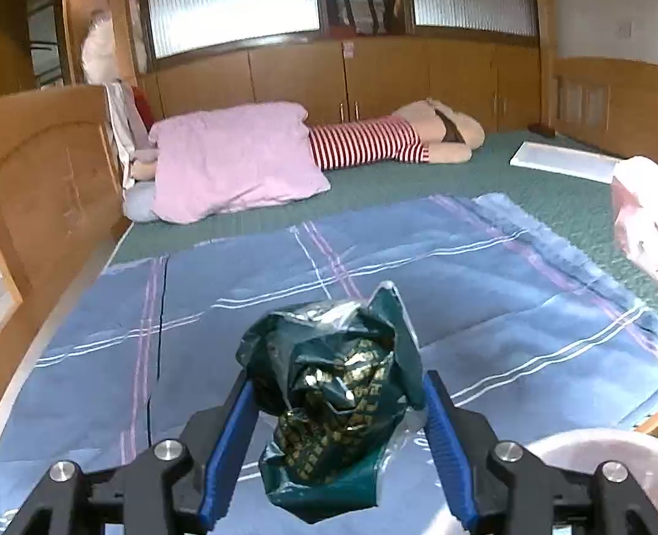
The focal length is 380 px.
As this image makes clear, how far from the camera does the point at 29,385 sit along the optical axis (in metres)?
0.45

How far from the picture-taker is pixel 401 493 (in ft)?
0.98

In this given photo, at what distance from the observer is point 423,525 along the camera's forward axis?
269 mm

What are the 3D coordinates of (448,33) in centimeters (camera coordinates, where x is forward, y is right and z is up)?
(143.7, 54.1, 109.0)

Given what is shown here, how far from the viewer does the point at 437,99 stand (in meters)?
1.55

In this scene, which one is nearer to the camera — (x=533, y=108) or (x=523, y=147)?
(x=523, y=147)

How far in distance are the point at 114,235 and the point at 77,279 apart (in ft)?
0.92

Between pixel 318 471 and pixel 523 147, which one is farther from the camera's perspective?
pixel 523 147

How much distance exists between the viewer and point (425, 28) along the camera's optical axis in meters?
1.42

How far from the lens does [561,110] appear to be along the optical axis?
152.8 centimetres

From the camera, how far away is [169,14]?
1.22m

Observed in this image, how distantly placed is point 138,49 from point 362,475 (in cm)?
168.1

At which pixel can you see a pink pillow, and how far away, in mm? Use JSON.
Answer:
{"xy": [230, 161], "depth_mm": 1012}

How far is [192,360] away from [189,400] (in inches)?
2.96

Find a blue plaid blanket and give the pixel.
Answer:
[352, 290]

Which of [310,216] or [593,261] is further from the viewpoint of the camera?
[310,216]

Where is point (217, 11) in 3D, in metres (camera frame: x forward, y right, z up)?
(1.268, -0.475, 1.086)

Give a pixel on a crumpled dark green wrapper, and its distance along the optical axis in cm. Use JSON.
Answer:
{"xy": [334, 400], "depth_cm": 8.7}

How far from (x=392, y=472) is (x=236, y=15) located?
1.66m

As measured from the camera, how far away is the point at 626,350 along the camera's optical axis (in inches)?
15.33
